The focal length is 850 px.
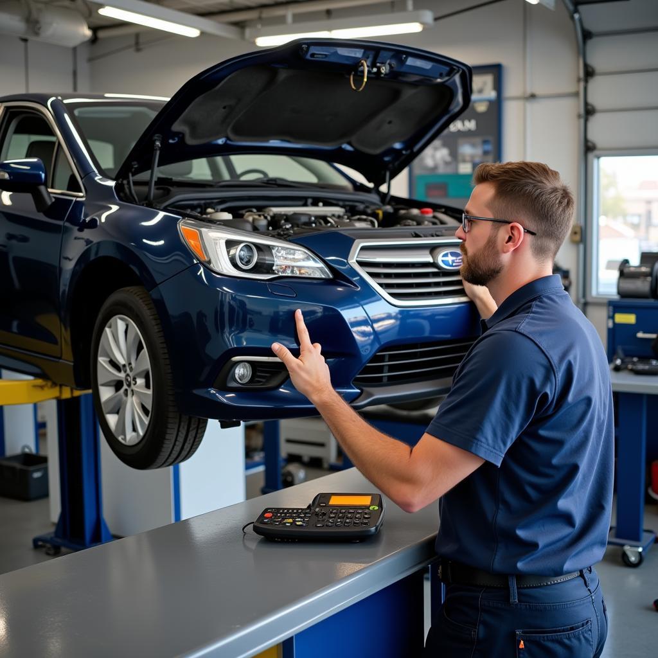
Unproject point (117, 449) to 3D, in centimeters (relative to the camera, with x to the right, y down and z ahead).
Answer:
(-65, 37, 261)

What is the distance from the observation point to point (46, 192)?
287 cm

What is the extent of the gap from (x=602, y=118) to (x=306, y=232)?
21.1ft

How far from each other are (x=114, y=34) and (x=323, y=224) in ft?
31.2

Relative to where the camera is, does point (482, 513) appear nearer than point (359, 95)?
Yes

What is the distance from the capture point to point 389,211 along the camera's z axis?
3402 mm

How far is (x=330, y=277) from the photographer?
97.7 inches

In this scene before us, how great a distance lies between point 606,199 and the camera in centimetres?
837

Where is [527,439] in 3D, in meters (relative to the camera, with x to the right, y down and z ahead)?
(0.38, 0.22, 1.64)

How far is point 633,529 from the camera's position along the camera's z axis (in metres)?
4.69

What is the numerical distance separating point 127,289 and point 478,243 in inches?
46.2

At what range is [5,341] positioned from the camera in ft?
10.6

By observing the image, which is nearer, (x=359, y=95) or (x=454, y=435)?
(x=454, y=435)

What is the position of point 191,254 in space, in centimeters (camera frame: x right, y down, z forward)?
(-38, -21, 233)

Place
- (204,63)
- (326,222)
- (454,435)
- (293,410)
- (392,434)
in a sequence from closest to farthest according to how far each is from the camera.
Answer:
1. (454,435)
2. (293,410)
3. (326,222)
4. (392,434)
5. (204,63)

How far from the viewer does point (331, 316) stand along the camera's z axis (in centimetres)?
240

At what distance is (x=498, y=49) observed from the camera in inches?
344

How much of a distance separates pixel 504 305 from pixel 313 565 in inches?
26.3

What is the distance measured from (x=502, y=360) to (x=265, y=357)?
0.92 meters

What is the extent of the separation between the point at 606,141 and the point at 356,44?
6.25 m

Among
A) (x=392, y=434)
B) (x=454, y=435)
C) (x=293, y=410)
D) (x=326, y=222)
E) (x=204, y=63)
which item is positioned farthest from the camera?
(x=204, y=63)

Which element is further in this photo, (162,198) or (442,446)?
(162,198)

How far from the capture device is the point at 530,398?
1595mm
